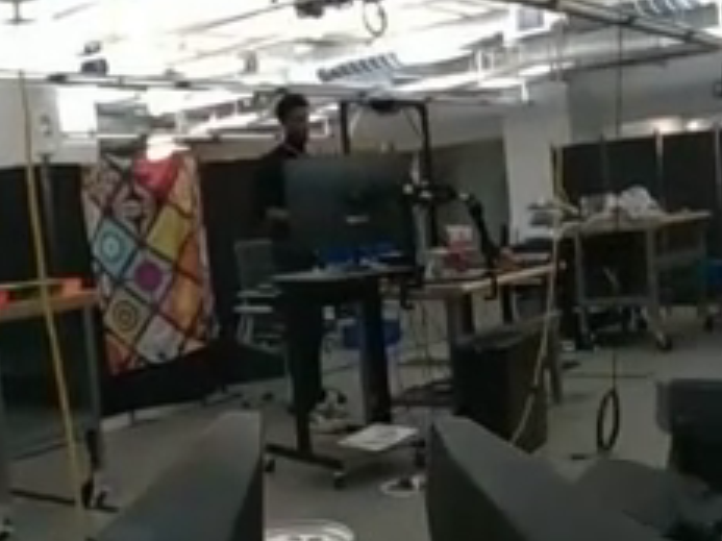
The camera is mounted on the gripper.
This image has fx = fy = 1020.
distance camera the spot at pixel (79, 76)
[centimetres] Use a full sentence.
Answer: The spot at pixel (79, 76) lies at roughly 575 centimeters from the camera.
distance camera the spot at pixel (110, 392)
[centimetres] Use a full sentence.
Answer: The spot at pixel (110, 392) lies at roughly 576 centimeters from the camera.
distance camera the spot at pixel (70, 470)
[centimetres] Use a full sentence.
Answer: The spot at pixel (70, 470) lies at roughly 458 centimeters from the camera.
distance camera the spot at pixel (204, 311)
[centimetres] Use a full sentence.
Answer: The spot at pixel (204, 311) lies at roughly 615 centimeters from the camera.
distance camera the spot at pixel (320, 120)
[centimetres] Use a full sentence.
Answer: The spot at pixel (320, 120) lies at roughly 586 centimeters from the camera.
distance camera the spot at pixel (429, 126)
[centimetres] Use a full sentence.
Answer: The spot at pixel (429, 126) lies at roughly 574 centimeters from the camera.
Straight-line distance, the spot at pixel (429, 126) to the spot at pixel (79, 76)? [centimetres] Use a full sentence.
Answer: The spot at pixel (429, 126) and the spot at pixel (79, 76) sit about 203 centimeters from each other.
